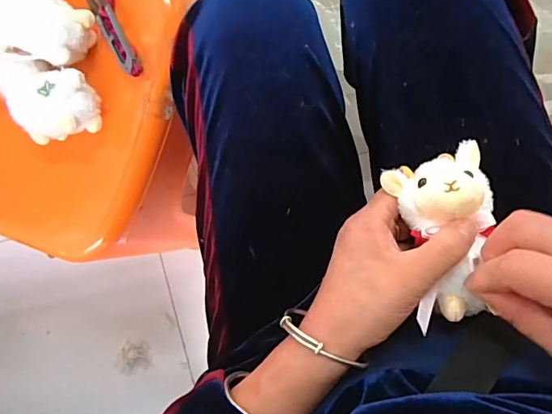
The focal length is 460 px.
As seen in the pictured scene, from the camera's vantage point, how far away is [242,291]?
359 millimetres

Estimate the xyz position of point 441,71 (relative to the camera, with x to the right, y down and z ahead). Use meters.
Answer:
(0.115, -0.095, 0.314)

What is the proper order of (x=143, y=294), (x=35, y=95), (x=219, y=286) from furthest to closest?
(x=143, y=294), (x=35, y=95), (x=219, y=286)

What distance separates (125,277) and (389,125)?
59.0 cm

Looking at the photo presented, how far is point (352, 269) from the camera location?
294 millimetres

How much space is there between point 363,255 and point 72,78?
333 mm

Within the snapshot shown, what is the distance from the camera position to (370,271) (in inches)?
11.23

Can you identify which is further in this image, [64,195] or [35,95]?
[64,195]

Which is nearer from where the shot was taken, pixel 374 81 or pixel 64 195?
pixel 374 81

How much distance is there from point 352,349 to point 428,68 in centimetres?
19.9

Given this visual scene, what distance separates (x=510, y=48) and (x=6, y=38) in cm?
45.5

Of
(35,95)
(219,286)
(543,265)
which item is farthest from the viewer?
(35,95)

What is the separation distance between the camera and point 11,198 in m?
0.518

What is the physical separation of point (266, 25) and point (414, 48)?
10.6 centimetres

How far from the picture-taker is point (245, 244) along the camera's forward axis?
35.1cm

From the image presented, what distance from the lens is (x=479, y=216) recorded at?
11.36 inches

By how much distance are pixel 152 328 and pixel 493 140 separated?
69.7cm

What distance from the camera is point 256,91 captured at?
0.332m

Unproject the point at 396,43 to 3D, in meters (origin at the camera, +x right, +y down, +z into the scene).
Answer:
(0.086, -0.117, 0.324)

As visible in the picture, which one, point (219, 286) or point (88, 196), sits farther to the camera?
point (88, 196)

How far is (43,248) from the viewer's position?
1.701 ft

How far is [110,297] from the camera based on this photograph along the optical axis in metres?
0.809

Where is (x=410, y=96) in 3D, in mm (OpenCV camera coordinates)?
(99, -82, 334)
